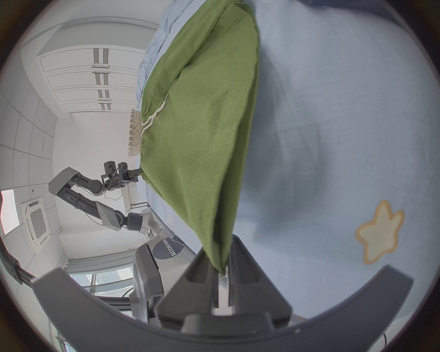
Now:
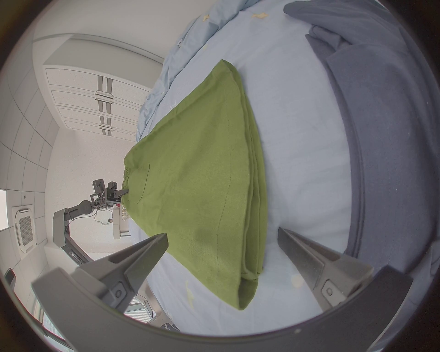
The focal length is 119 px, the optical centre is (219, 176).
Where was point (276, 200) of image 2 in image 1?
moved
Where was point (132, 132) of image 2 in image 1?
[132, 101]
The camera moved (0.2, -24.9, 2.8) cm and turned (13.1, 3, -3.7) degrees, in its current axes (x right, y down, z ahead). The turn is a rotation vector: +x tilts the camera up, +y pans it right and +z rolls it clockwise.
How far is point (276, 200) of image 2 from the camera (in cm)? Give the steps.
In image 1: it moved, so can't triangulate
Depth: about 8.3 cm
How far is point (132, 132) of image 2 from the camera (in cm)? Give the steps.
In image 1: (132, 101)
Lens distortion: too large to triangulate
Depth: about 173.3 cm
